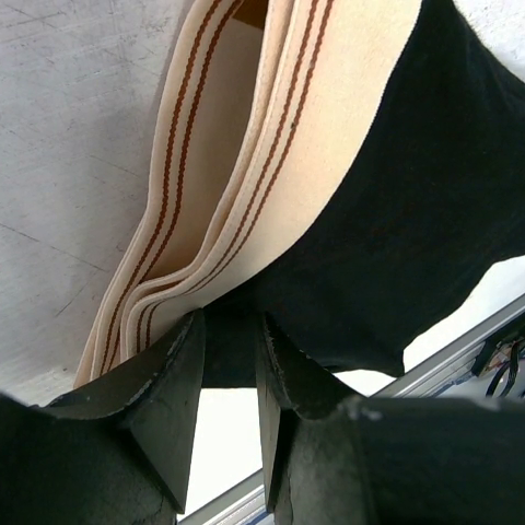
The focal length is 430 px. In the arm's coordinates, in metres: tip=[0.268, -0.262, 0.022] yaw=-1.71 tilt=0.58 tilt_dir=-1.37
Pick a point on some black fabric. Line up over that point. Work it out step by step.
Black fabric: pixel (471, 175)
Where the gripper would land: (224, 308)
Error right in the image ≈ 0.115 m
Error up in the image ≈ 0.025 m
Image right, in the arm's axes = (cos(yaw), sin(yaw)) = (cos(-1.71), sin(-1.71)) = (-0.139, -0.990)
Image up, in the arm's axes = (-sin(yaw), cos(yaw)) = (0.990, -0.139)
Move = error right * image right + error up * image up = 0.115 * (-0.139, -0.990) + 0.025 * (0.990, -0.139) = (0.009, -0.117) m
Target = tip + move = (0.268, -0.262) + (0.009, -0.117) = (0.277, -0.379) m
Distance to move = sqrt(0.009^2 + (-0.117)^2) = 0.117 m
Already lined up (within 0.02 m)? 0.117 >= 0.02, so no
